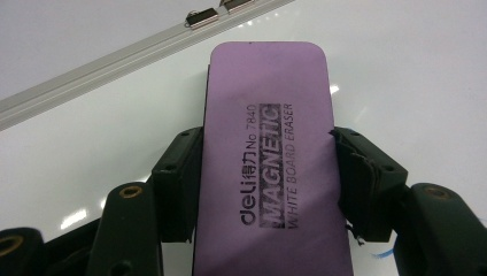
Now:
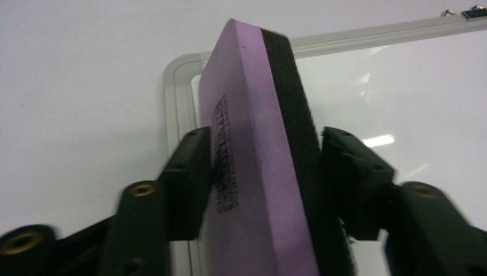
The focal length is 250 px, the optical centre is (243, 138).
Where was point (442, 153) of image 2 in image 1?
hidden
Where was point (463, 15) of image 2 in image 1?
[190, 23]
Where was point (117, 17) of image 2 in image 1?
out of view
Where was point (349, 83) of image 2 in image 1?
[38, 160]
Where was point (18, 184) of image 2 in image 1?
out of view
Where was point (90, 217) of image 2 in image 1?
out of view
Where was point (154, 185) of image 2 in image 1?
on the gripper
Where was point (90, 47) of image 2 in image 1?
out of view
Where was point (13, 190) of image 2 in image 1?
out of view
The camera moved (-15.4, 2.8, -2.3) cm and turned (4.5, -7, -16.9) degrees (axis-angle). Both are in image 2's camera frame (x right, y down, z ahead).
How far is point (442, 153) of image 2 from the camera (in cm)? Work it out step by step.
Same point in image 1: hidden, so can't triangulate
Depth ≈ 13.5 cm
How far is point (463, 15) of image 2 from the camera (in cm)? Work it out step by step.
Same point in image 1: (190, 23)
Lens distortion: small
With the camera's turn undone = (190, 23) rotated by (-4.5, 7, 16.9) degrees = (253, 41)
Disparity in x = 253 - 463 = -210 px
Pixels from centre = 253 - 243 = 10 px
Depth = (focal length · move right - pixels from centre · move ahead) / disparity = (250 · (-15.4) - 10 · (-2.3)) / (-210) = (-3850 - (-23)) / (-210) = -3827 / (-210) = 18.2 cm
